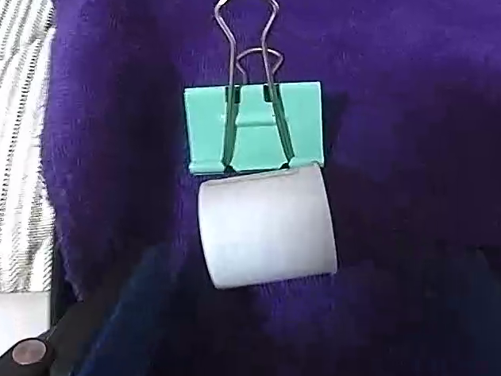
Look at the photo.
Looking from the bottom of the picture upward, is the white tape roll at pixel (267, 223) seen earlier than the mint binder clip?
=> yes
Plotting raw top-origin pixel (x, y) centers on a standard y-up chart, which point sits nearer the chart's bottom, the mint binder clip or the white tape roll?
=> the mint binder clip
